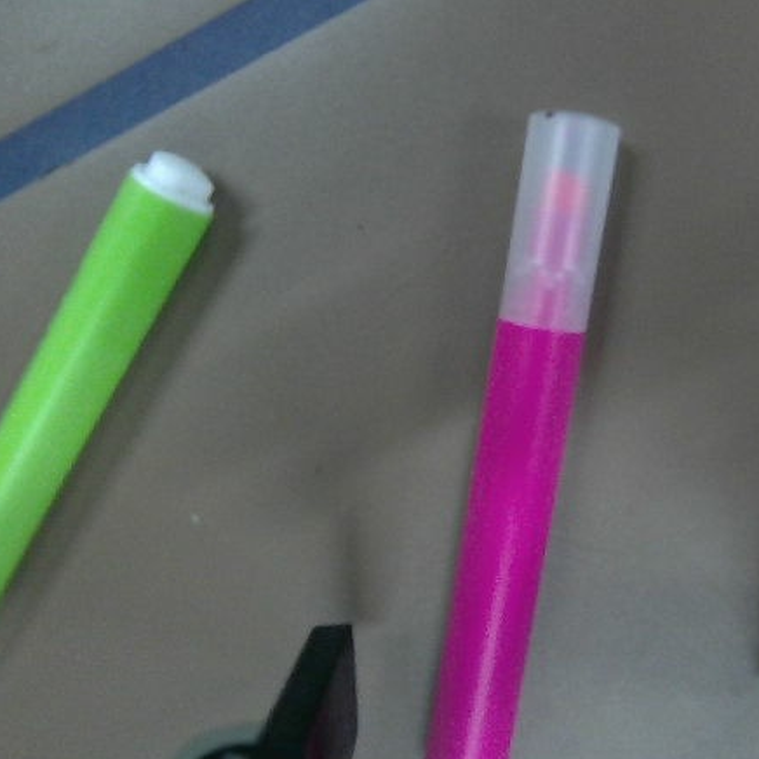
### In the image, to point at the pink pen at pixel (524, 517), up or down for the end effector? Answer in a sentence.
Shift up, then it points at the pink pen at pixel (524, 517).

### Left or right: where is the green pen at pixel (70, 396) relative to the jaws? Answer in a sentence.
Pretty sure it's left.

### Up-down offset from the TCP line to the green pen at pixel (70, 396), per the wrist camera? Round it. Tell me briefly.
Roughly 5 cm up.

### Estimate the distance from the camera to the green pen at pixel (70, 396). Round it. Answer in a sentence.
Its depth is about 14 cm.

